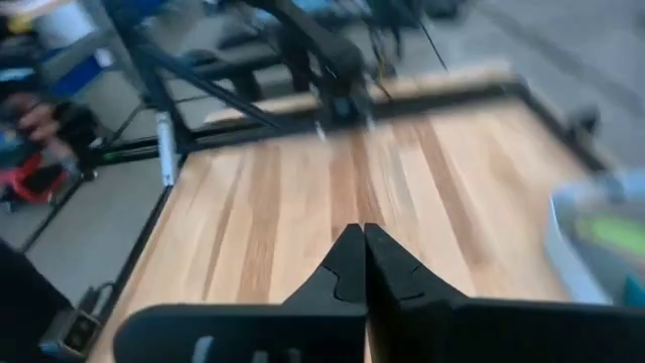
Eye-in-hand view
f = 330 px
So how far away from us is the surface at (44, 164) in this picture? Estimated at 83.6 inches.
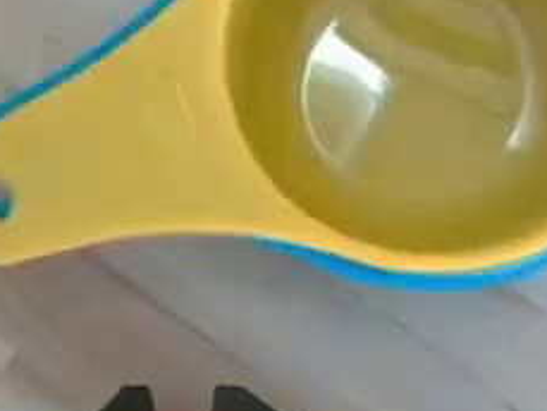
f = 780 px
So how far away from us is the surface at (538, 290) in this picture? Estimated at 7.8 inches.
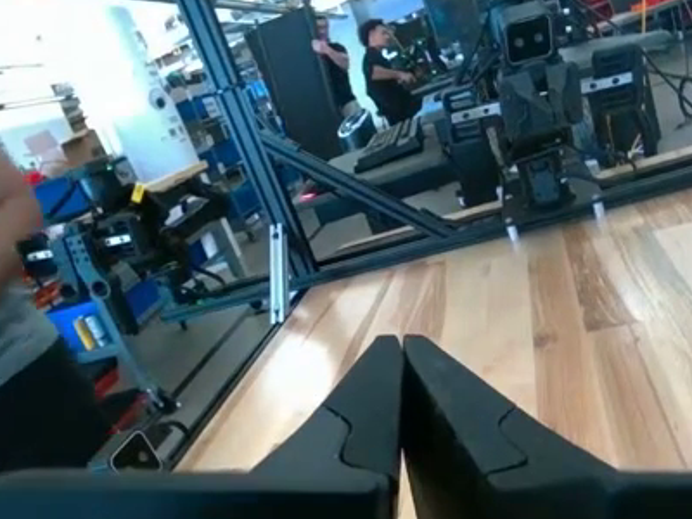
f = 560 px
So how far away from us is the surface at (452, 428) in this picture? Estimated at 2.7 inches.
